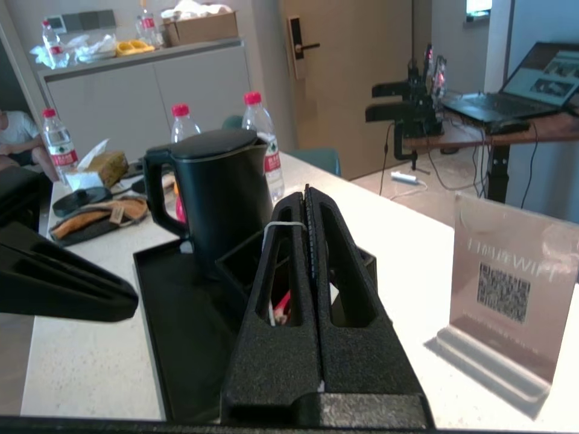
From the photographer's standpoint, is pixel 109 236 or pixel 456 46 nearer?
pixel 109 236

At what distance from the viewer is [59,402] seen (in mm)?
402

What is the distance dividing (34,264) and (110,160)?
35.63 inches

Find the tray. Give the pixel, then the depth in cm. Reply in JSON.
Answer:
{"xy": [189, 337], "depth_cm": 46.3}

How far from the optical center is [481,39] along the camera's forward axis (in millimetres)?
3088

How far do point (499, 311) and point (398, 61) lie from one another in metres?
2.756

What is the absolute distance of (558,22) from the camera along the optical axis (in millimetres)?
1331

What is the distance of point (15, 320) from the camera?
6.412 feet

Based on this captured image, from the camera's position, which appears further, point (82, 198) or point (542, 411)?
point (82, 198)

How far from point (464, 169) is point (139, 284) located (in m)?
2.595

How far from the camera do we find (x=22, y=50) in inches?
77.58

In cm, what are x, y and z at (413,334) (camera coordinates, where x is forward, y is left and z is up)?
(41.6, -13.1, -12.4)

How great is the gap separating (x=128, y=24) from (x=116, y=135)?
25.95 inches

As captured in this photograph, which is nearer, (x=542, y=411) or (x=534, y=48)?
(x=542, y=411)

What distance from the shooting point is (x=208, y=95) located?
2104 millimetres

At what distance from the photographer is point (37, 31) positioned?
2000 mm

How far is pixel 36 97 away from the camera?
2049 millimetres

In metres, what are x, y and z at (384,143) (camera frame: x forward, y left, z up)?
(2.989, -0.717, 0.557)
